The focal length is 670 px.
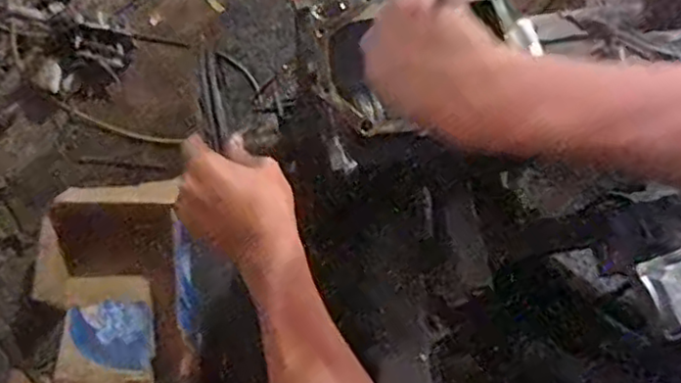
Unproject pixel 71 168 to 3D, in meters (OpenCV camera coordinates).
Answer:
(-0.607, -0.051, 1.493)

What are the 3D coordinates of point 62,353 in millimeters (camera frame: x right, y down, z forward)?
(-538, 311, 1294)

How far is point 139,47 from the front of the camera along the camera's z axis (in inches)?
57.27

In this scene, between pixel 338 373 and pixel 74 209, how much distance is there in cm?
97.6

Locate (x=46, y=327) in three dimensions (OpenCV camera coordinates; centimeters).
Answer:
(-57.0, 26.3, 129.4)

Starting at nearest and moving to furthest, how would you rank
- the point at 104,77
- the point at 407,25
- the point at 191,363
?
the point at 407,25
the point at 191,363
the point at 104,77

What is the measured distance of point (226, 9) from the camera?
1550mm

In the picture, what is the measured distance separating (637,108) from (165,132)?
4.154 feet

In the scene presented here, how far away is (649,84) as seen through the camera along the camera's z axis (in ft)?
1.09

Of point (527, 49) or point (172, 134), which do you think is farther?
point (172, 134)

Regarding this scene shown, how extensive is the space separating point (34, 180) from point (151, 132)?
0.874 feet

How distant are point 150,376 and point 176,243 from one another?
0.29 metres

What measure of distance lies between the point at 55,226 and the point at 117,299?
196 millimetres

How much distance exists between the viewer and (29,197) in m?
1.41

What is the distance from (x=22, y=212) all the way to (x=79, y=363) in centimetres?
34.9

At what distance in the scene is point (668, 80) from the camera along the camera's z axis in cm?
32.9

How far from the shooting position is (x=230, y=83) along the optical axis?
4.953ft

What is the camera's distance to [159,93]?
1.48m

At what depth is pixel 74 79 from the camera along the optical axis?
1.38 meters

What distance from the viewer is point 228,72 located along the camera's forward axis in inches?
59.58

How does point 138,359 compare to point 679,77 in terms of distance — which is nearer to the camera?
point 679,77

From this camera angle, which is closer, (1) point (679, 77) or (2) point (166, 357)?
(1) point (679, 77)

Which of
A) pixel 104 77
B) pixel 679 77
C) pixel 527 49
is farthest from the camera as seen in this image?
pixel 104 77
